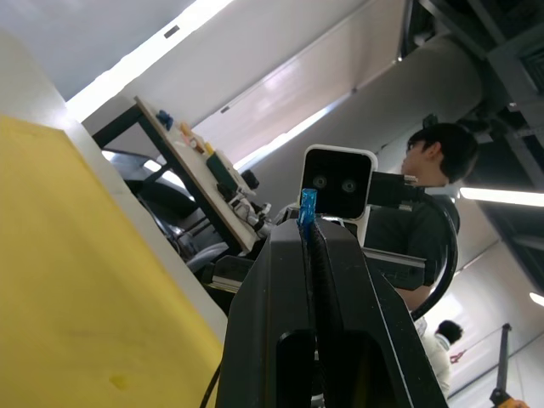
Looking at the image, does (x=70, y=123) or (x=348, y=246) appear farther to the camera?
(x=70, y=123)

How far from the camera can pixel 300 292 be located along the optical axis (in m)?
0.064

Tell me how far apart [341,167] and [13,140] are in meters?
0.432

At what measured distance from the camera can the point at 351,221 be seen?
0.214 metres

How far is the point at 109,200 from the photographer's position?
567mm

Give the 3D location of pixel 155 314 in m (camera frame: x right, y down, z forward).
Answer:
(-0.153, 0.149, 0.450)

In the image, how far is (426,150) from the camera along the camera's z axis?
1199 millimetres

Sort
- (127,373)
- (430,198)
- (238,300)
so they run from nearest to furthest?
(238,300), (430,198), (127,373)

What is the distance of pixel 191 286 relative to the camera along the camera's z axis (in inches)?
25.86

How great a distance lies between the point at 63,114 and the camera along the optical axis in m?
0.664

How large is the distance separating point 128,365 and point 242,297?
0.331 m

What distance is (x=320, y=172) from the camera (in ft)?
0.725

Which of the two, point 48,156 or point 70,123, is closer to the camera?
point 48,156

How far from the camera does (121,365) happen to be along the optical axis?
0.326 meters

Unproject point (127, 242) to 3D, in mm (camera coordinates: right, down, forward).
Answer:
(-223, 60, 523)

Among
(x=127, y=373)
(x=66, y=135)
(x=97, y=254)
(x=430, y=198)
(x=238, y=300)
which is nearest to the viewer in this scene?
(x=238, y=300)

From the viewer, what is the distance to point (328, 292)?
0.219ft

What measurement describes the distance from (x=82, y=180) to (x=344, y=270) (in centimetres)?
55.5

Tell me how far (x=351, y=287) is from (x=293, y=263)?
1.3 centimetres

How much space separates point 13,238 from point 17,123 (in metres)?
0.239

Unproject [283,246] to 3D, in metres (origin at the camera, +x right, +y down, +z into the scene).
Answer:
(0.003, 0.010, 0.076)

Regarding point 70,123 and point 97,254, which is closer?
point 97,254

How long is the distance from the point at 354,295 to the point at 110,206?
0.569 metres
